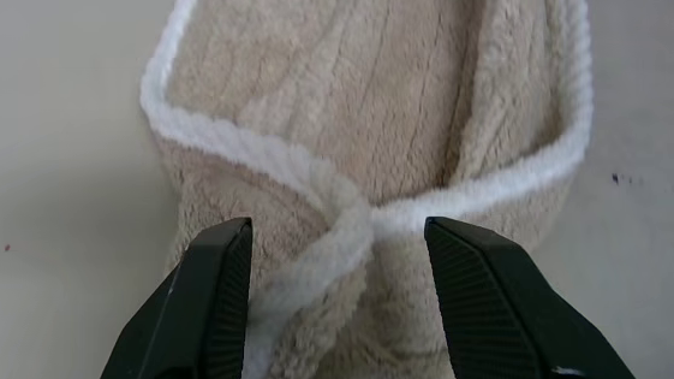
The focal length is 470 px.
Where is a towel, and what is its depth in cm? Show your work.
Pixel: (368, 69)
Edge pixels: (146, 74), (543, 234)
Span in the image = √((543 − 146)² + (234 − 74)²) = 428 px
Actual span ≈ 14.4 cm
Depth = focal length × actual span / span in the image = 470 × 14.4 / 428 = 15.8 cm
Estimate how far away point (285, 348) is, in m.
0.095
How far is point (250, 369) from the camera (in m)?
0.092
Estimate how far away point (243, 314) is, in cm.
8.2
